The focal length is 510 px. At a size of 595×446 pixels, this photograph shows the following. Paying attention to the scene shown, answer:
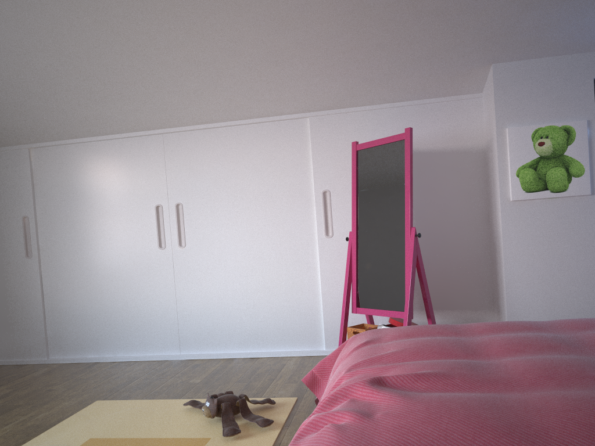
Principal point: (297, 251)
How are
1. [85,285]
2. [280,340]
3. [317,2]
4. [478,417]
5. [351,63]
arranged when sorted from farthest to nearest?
[85,285]
[280,340]
[351,63]
[317,2]
[478,417]

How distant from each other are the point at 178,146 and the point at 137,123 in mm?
332

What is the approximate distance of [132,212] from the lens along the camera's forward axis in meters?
3.98

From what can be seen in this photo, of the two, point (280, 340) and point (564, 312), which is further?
point (280, 340)

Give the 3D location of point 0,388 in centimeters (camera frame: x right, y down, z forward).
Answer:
(-202, 93, 349)

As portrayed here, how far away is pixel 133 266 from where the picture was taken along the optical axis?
13.1ft

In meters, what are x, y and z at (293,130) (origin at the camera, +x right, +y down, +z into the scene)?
(-0.03, -0.88, 3.74)

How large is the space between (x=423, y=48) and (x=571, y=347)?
194 cm

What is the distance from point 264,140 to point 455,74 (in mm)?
1390

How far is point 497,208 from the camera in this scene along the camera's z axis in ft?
10.7

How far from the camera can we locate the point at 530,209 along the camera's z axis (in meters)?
3.12

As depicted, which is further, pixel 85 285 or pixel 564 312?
pixel 85 285

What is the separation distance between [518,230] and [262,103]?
1.86 meters

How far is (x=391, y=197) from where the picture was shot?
10.4 feet

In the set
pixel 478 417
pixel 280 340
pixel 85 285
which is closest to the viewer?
pixel 478 417

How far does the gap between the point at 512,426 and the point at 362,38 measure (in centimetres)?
231

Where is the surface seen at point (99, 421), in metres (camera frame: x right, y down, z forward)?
(-1.02, 0.88, 2.65)

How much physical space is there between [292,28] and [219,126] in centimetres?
125

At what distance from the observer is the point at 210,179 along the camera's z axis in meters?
3.87

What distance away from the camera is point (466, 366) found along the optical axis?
152cm

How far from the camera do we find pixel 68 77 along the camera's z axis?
313 cm

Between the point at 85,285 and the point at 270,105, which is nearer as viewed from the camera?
the point at 270,105

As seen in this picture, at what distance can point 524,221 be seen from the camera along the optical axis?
3133 millimetres
